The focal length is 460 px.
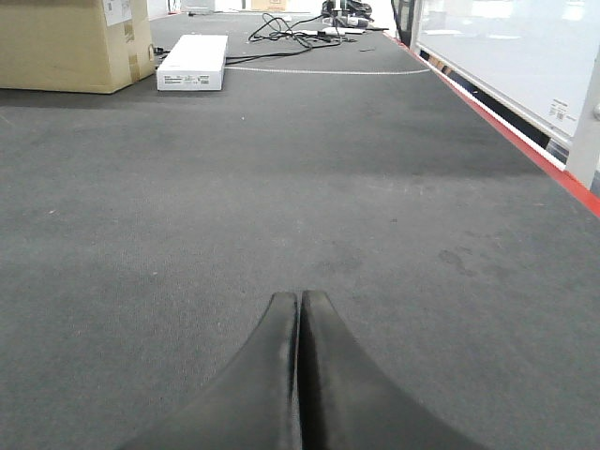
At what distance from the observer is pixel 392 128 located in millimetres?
838

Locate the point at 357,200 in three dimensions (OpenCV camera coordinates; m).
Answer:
(0.072, -0.012, 0.572)

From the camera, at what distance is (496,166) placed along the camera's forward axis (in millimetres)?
675

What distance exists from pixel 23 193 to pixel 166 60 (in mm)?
649

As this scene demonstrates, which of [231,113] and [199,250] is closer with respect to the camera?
[199,250]

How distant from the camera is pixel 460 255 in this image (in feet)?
1.517

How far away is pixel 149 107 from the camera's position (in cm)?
92.9

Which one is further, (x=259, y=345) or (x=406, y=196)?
(x=406, y=196)

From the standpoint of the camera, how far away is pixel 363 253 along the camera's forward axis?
460 millimetres

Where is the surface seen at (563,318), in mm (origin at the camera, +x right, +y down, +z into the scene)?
(215, 88, 381)

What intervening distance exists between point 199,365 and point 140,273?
0.131 meters

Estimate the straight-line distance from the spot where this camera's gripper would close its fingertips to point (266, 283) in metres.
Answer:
0.296

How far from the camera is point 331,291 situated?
1.329 feet

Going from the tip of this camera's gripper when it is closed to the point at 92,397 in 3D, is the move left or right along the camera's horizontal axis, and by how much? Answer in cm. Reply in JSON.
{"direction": "left", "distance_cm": 13.4}

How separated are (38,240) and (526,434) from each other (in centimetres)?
45.4

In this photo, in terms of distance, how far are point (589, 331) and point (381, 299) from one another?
0.530 feet

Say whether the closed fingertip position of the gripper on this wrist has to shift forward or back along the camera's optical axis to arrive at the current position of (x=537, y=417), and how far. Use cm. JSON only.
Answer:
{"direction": "forward", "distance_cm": 17.6}

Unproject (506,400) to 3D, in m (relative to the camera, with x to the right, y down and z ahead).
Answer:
(0.136, 0.125, 0.307)

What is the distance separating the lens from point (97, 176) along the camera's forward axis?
61.8 centimetres

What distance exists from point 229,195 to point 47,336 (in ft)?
0.888

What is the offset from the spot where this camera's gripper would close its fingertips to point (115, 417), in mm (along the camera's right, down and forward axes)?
(-114, 99, 170)

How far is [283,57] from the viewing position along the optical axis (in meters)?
1.496

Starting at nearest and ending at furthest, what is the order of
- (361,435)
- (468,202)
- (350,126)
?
(361,435) < (468,202) < (350,126)

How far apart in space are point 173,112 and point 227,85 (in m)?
0.254

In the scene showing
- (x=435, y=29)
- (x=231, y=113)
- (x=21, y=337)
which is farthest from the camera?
(x=435, y=29)

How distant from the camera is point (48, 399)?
0.985 ft

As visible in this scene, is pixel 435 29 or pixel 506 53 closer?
pixel 506 53
